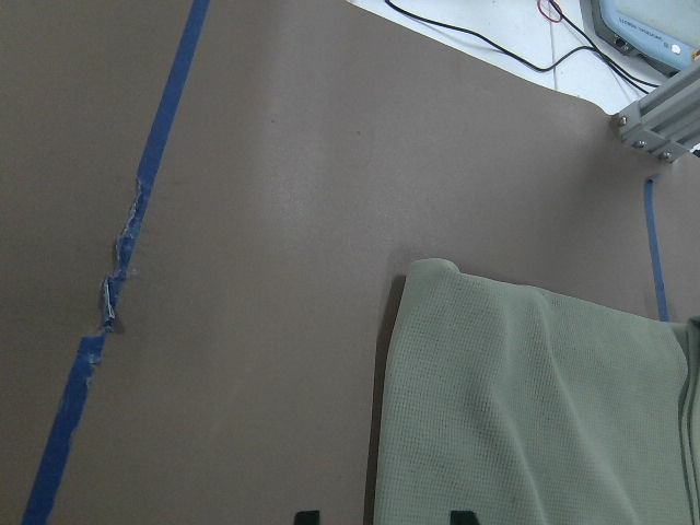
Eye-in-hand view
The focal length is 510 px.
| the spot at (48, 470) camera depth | 22 cm |
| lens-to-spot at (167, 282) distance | 27 cm |
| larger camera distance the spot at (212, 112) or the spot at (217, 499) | the spot at (212, 112) |
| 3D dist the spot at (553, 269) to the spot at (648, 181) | 16 cm |
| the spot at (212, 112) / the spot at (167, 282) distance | 11 cm |
